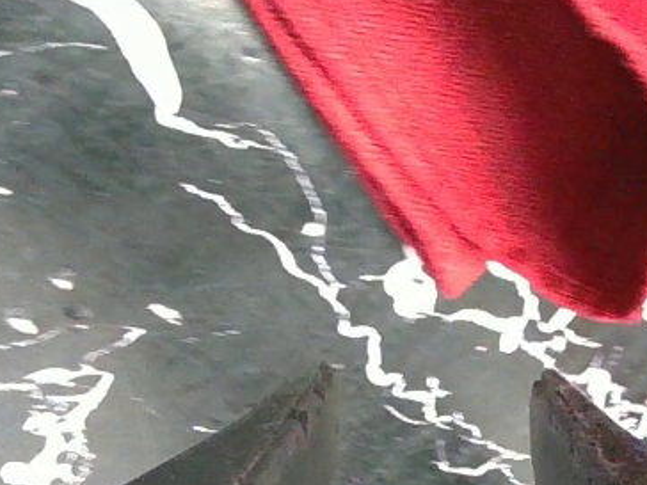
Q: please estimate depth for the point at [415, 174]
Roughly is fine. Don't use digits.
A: Seventeen centimetres
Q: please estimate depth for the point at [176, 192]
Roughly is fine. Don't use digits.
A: Sixteen centimetres
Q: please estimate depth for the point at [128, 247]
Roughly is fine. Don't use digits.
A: Sixteen centimetres
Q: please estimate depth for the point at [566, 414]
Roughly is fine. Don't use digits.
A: Eleven centimetres
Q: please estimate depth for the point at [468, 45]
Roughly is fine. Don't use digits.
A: Sixteen centimetres
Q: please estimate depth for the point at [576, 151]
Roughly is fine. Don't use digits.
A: Seventeen centimetres
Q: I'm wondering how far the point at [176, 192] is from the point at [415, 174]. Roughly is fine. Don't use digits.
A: Five centimetres
